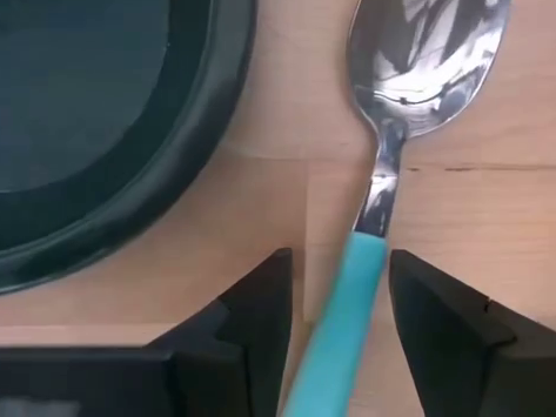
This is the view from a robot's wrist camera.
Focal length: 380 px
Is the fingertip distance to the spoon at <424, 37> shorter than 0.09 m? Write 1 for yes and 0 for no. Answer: 1
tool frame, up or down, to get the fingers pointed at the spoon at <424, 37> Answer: up
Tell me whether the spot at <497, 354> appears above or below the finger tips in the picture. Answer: below
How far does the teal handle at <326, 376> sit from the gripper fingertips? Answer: 29 mm
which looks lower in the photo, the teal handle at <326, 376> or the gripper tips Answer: the teal handle at <326, 376>
